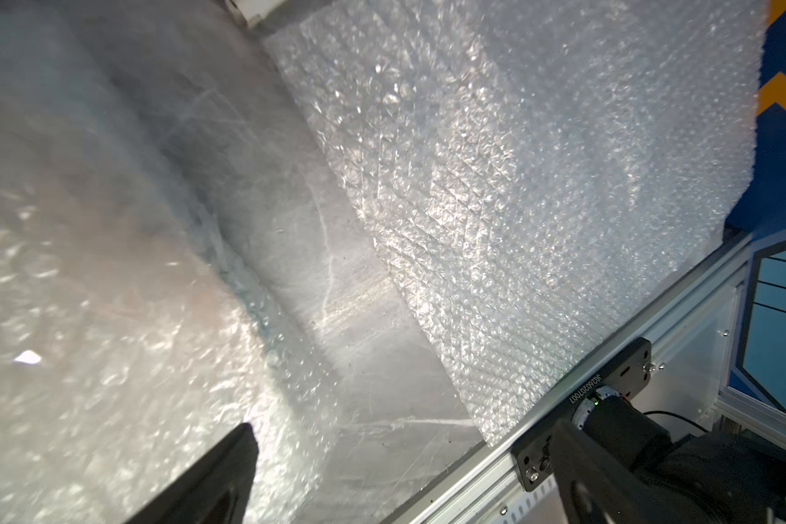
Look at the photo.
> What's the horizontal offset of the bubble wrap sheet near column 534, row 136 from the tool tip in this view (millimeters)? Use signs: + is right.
82
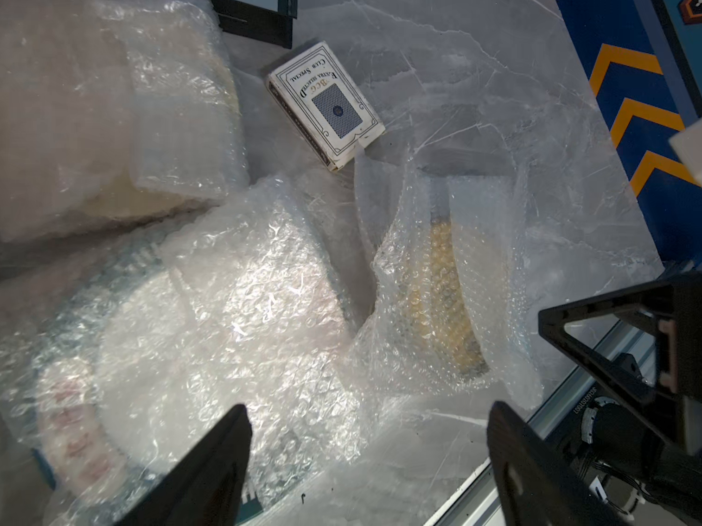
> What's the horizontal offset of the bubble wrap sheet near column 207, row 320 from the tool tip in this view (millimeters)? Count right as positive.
-110
